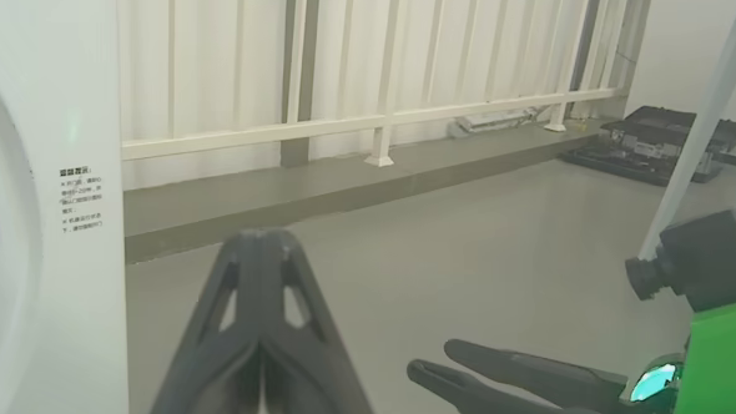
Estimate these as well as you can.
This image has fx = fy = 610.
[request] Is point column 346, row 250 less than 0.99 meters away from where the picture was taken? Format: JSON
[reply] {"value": false}
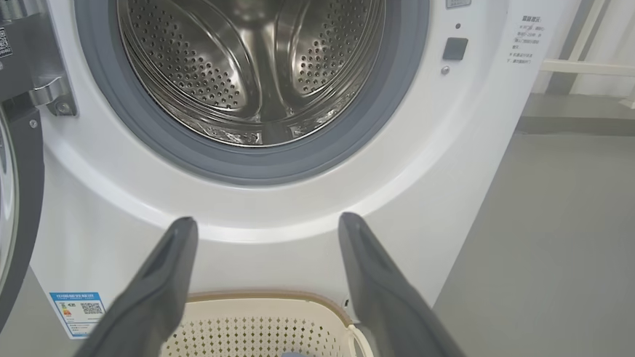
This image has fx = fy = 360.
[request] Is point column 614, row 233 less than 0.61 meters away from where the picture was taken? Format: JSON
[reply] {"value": false}
